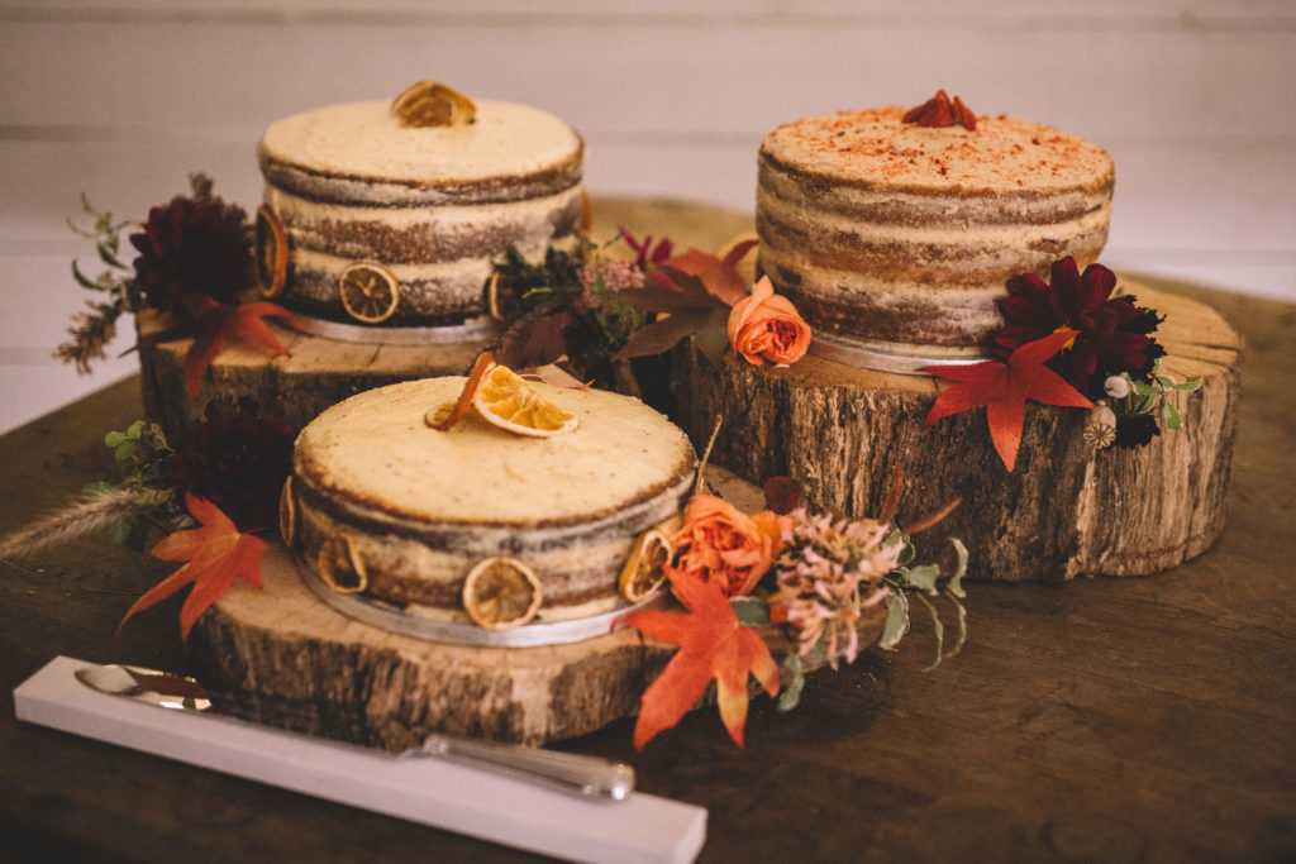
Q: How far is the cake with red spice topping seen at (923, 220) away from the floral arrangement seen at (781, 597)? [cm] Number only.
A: 26.4
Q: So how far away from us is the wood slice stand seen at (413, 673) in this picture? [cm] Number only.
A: 97.6
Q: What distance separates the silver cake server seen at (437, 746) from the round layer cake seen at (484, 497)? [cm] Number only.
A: 12.9
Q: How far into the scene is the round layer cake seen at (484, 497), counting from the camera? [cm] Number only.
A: 98.5
